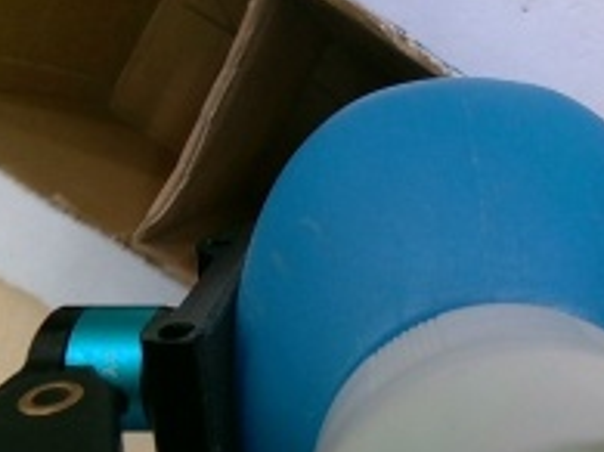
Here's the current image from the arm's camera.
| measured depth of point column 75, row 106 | 14 inches |
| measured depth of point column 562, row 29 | 13 inches |
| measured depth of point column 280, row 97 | 12 inches |
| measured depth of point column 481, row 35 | 14 inches |
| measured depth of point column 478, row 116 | 3 inches |
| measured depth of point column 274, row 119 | 12 inches |
